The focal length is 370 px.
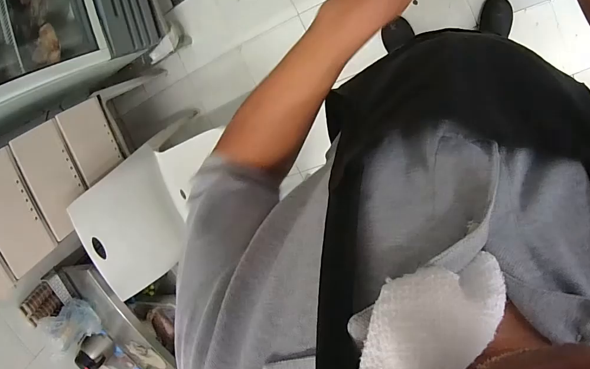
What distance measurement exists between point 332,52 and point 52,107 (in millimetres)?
1497

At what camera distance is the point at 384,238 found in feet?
0.59

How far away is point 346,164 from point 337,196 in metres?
0.03

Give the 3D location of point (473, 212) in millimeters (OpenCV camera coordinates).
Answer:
(87, 16, 166)

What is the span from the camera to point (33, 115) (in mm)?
1328

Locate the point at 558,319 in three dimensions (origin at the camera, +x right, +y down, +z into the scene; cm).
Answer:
(10.9, 6.6, 12.2)

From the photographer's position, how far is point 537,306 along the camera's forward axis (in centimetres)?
13.0

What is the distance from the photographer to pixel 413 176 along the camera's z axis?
0.20m

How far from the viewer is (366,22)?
302mm

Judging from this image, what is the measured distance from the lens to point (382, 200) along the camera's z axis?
0.20m

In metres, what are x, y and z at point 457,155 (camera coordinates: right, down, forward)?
(0.089, -0.015, 0.187)

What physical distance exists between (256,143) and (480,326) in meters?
0.27

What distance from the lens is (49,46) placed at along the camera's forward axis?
90.7 cm

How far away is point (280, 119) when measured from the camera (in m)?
0.34

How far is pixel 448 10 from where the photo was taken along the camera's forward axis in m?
1.05
